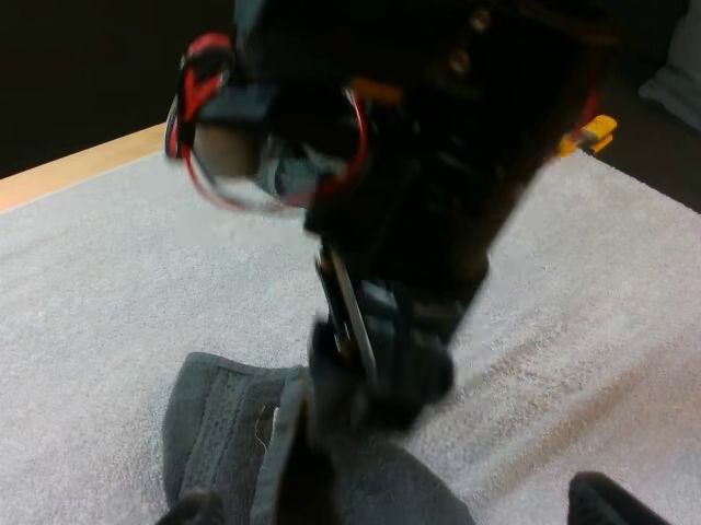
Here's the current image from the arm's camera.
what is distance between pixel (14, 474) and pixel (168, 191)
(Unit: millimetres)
240

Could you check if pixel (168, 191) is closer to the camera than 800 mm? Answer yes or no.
yes

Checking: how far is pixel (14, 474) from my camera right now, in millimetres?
376

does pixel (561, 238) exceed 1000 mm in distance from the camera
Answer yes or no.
no

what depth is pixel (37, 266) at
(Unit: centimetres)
46.9

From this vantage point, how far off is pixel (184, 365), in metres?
0.433

